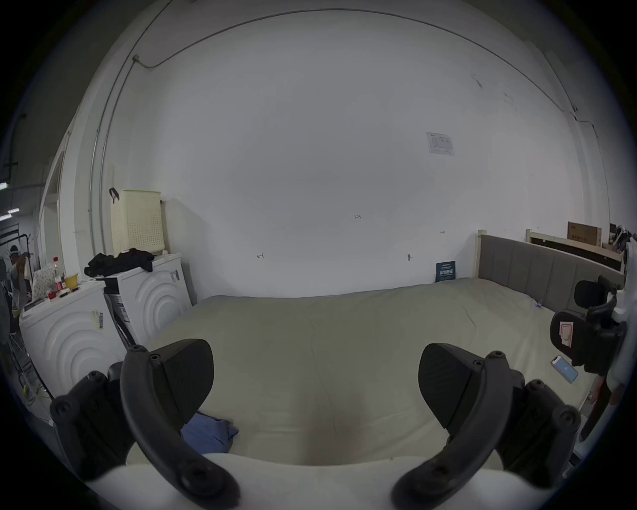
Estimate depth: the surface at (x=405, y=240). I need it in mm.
Roughly 1144 mm.
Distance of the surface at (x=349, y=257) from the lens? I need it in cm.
Roughly 117.8 cm.
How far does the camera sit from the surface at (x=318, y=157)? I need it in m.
Roughly 1.065 m.
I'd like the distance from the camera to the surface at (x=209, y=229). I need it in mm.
Roughly 1182 mm.
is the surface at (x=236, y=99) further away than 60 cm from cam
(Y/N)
Y.
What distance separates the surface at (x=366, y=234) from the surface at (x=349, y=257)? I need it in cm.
Roughly 17.8 cm.
